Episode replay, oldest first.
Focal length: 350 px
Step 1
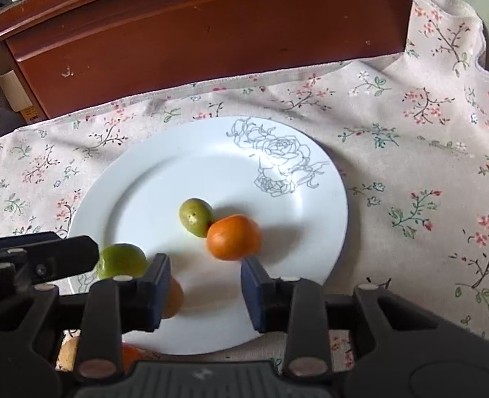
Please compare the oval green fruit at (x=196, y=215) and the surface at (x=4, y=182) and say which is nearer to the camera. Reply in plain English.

The nearer to the camera, of the oval green fruit at (x=196, y=215) and the surface at (x=4, y=182), is the oval green fruit at (x=196, y=215).

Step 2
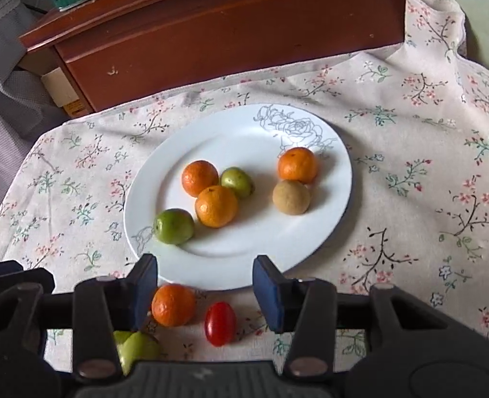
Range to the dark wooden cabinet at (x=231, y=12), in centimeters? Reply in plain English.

The z-distance from the camera to the dark wooden cabinet at (x=231, y=12) is 35.1 centimetres.

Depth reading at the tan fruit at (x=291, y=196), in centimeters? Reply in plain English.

The tan fruit at (x=291, y=196) lies at roughly 26.9 centimetres from the camera.

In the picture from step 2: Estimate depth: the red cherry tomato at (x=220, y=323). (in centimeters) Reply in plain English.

The distance between the lens and the red cherry tomato at (x=220, y=323) is 22.5 centimetres.

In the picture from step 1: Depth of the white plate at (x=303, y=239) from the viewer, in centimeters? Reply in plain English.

The white plate at (x=303, y=239) appears at a camera distance of 22.2 centimetres.

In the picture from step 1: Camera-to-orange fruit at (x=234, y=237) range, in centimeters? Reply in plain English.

Relative to the camera, the orange fruit at (x=234, y=237) sits at a depth of 20.5 centimetres.

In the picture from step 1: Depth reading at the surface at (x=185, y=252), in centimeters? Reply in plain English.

Seen from the camera, the surface at (x=185, y=252) lies at a depth of 23.8 centimetres.

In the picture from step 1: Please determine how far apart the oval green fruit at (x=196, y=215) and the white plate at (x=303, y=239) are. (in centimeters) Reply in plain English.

The distance of the oval green fruit at (x=196, y=215) from the white plate at (x=303, y=239) is about 7.1 centimetres.

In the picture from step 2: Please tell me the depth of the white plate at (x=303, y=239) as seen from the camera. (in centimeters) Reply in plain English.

Relative to the camera, the white plate at (x=303, y=239) sits at a depth of 25.7 centimetres.

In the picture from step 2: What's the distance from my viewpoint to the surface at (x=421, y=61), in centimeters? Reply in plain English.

The picture puts the surface at (x=421, y=61) at a depth of 35.0 centimetres.

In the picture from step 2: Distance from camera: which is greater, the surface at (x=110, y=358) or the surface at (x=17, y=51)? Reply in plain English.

From the camera's viewpoint, the farther of the surface at (x=110, y=358) and the surface at (x=17, y=51) is the surface at (x=17, y=51).

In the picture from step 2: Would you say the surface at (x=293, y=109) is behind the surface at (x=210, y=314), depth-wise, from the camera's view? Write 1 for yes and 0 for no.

1

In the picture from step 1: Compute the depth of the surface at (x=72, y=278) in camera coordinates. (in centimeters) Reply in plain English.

The picture puts the surface at (x=72, y=278) at a depth of 22.4 centimetres.

